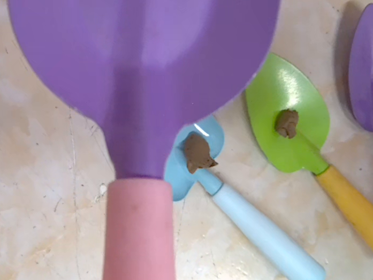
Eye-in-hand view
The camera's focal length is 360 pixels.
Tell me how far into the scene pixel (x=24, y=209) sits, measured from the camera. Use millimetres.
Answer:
244 mm.
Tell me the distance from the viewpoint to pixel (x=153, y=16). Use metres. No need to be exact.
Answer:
0.11 m.
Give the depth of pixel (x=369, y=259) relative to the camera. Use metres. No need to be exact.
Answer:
0.34 m.
